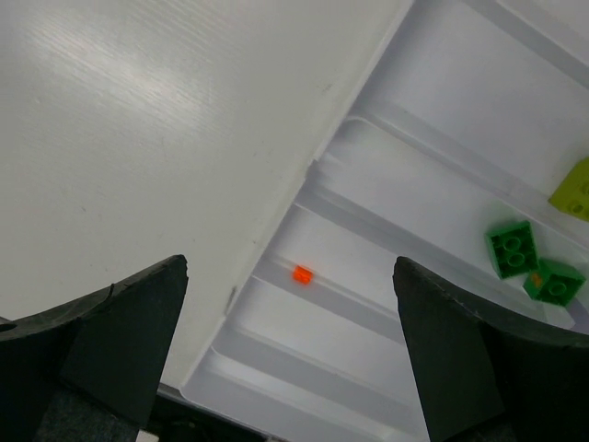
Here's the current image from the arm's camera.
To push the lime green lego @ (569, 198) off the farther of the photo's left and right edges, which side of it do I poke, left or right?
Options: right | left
right
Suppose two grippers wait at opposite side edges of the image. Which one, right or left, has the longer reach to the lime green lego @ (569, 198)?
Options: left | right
left
